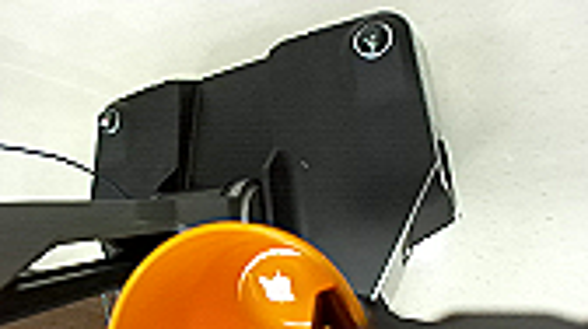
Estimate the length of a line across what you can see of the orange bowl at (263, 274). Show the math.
Physical span ≈ 8.8 cm
Edges: (131, 274), (341, 274)
Span in the image = 341 - 131 = 210 px
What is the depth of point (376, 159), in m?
0.423
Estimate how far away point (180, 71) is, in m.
0.923
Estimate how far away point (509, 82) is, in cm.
63.7
